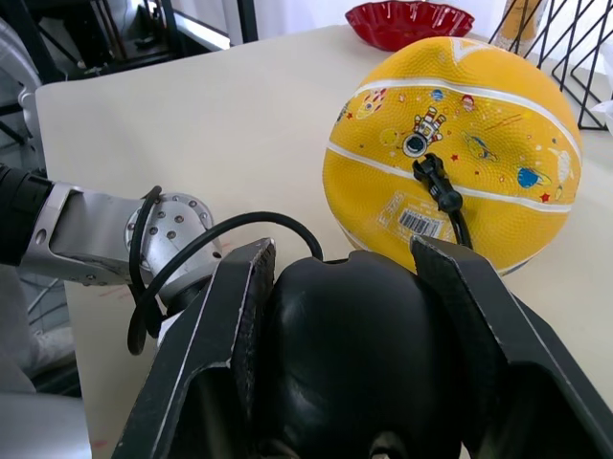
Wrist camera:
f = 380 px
The actual distance between the point at <488, 151> and the point at <63, 226> is close to 0.259 m.
The picture puts the point at <63, 226> at a depth of 0.237 m.
Measured point to point, the point at <362, 411> and the point at <475, 445> are 0.021 m apart.
Looking through the camera, the point at <488, 151> is about 0.204 m away.
From the camera's viewpoint, the closer of the point at <468, 273> and the point at <176, 239> is the point at <468, 273>.
Taking depth into account, the point at <176, 239> and the point at <360, 393> are 0.203 m apart.
